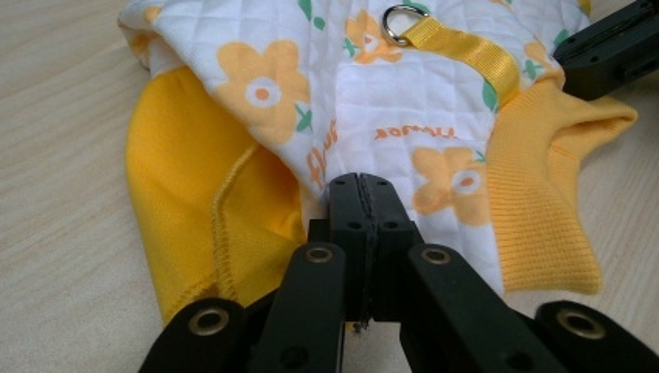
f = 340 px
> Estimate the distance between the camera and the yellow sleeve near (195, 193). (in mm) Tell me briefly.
91 mm from the camera.
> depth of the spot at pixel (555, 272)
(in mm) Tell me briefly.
Somewhere near 84 mm.
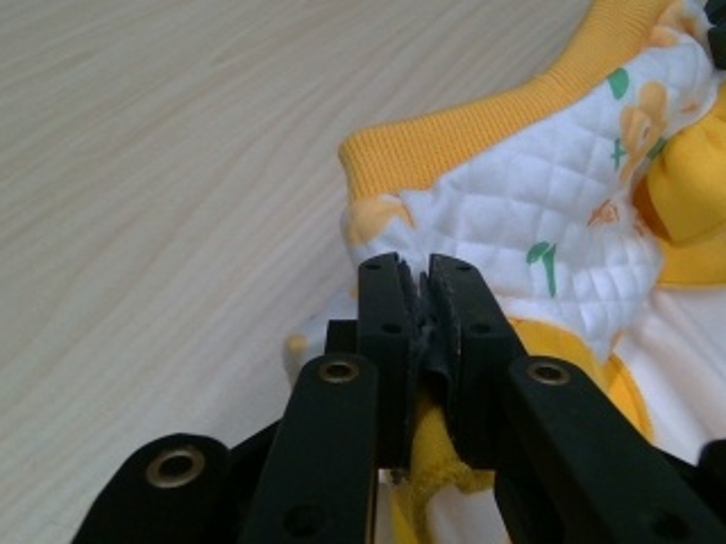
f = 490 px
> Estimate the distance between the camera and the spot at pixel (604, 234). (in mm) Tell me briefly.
140 mm from the camera.
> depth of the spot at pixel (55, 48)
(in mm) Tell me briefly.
Somewhere near 268 mm.
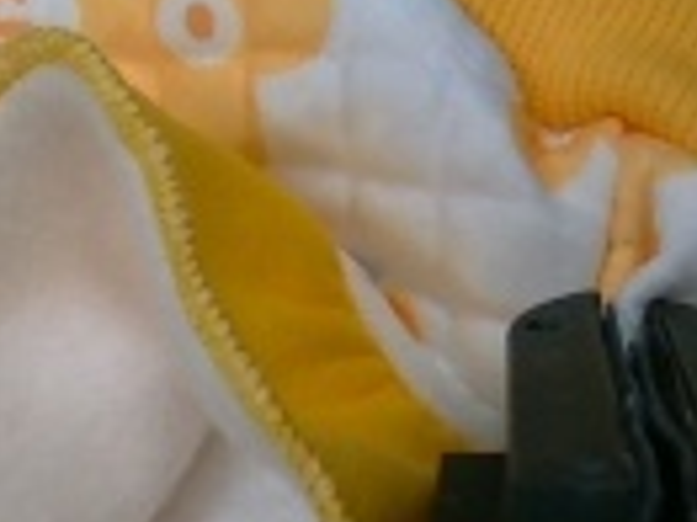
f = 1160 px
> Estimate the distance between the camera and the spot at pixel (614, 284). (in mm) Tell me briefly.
95 mm from the camera.
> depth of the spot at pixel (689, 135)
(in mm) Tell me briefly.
Somewhere near 96 mm.
